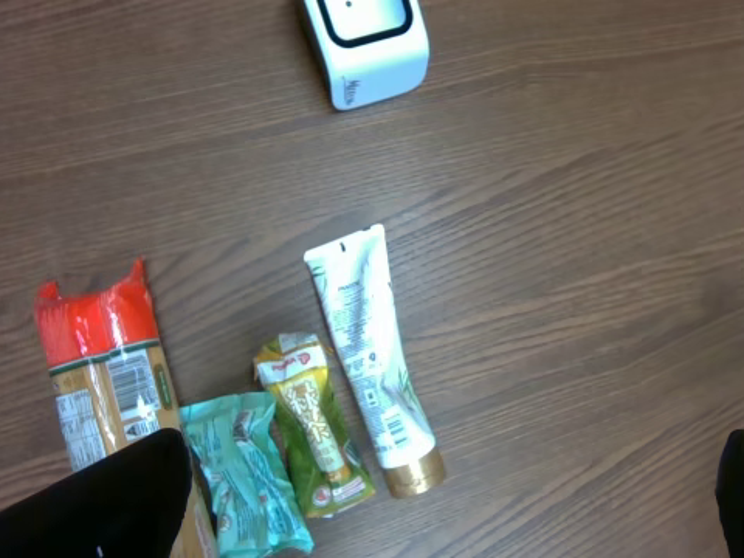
Q1. How far past the fingertips, in the pointing direction, is the white barcode scanner?
A1. approx. 37 cm

Q2. the 3d offset from hand to the teal packet at (239, 495) in hand frame
A2. left by 15 cm, down by 23 cm, forward by 19 cm

Q3. How far would my fingertips travel in a straight line to get to the long orange-red package?
A3. approx. 35 cm

Q4. how far forward must the claw go to be level with the white tube
A4. approx. 25 cm

Q5. How far in front of the end effector tip, along its axis, is the green packet at (315, 447)?
A5. approx. 20 cm

Q6. What left-right shift would put the TCP in line with the white barcode scanner?
A6. left by 7 cm

Q7. Lateral shift needed to align the end effector with the white tube?
A7. left by 6 cm

